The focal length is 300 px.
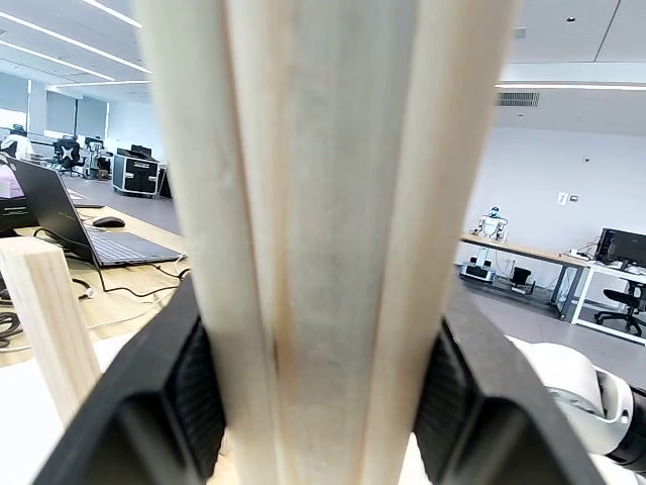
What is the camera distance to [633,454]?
227 mm

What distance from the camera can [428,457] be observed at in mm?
65

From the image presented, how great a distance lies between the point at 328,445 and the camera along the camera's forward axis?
74mm

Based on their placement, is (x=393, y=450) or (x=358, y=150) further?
(x=393, y=450)

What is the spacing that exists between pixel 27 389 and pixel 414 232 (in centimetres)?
48.1

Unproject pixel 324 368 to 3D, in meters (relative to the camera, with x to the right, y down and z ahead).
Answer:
(0.001, 0.024, 0.063)

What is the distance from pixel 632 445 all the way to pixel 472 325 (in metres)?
0.289

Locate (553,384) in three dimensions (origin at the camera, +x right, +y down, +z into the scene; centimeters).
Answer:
(17.4, 10.0, 22.9)

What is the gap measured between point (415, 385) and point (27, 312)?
0.632 feet

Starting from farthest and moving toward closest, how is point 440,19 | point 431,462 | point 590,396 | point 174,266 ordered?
point 174,266 > point 590,396 > point 431,462 > point 440,19

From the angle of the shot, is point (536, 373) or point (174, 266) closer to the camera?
point (536, 373)

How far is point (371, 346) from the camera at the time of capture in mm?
60

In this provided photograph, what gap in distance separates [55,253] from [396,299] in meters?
0.183

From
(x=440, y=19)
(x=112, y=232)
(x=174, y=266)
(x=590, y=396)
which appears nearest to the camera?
(x=440, y=19)

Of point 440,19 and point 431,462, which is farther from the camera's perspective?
point 431,462

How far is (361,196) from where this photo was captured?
48 millimetres

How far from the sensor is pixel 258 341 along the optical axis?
2.42 inches

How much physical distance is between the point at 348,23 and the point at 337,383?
0.206 ft

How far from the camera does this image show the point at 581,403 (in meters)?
0.215

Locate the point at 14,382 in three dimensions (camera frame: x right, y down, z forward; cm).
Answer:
(-35.2, 15.2, 34.6)

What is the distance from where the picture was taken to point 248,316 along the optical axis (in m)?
0.059

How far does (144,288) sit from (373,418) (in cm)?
74.4

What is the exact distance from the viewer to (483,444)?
0.053 m
